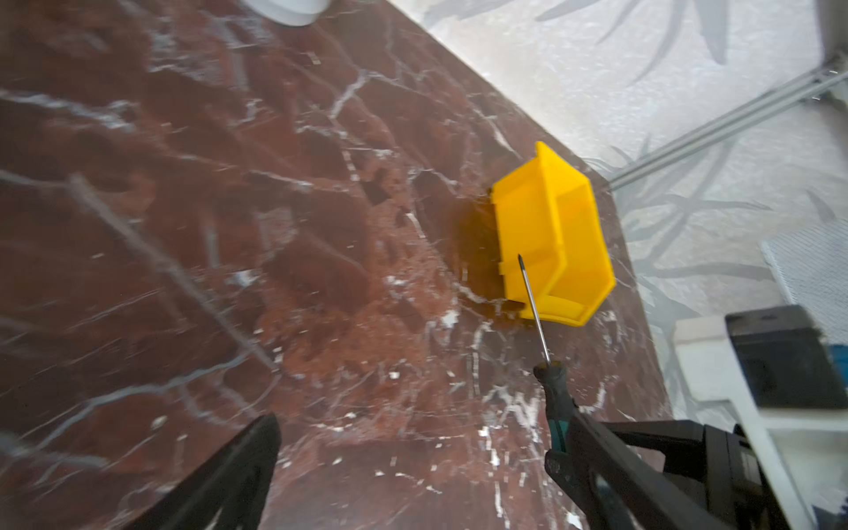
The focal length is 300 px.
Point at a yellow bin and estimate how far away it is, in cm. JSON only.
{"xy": [543, 197], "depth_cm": 32.2}
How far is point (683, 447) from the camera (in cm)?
16.8
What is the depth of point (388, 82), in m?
0.323
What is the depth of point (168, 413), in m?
0.148
